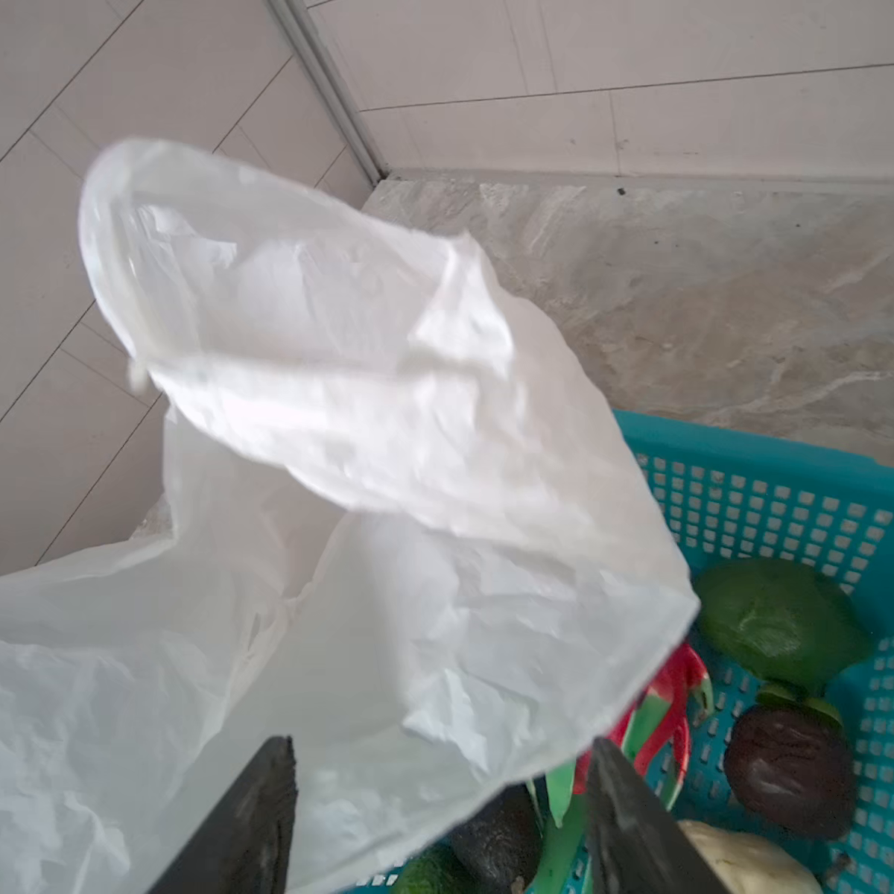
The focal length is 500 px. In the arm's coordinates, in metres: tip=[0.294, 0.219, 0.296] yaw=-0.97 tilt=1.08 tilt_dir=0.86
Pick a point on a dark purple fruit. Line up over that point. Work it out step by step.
Dark purple fruit: at (789, 752)
Where the gripper would land: (632, 792)
Offset right in the image ≈ 0.084 m
Offset up in the image ≈ 0.014 m
Image right, in the arm's axes = (cos(yaw), sin(yaw)) = (cos(-0.97), sin(-0.97)) = (0.565, -0.825)
Image up, in the arm's axes = (-sin(yaw), cos(yaw)) = (0.825, 0.565)
Move = offset right × image right + offset up × image up = 0.084 × (0.565, -0.825) + 0.014 × (0.825, 0.565) = (0.059, -0.061) m
New position = tip + move = (0.294, 0.219) + (0.059, -0.061) = (0.353, 0.158) m
Length of the move = √(0.059² + (-0.061)²) = 0.085 m
Lined up before moving (within 0.02 m)? 0.085 ≥ 0.02, so no
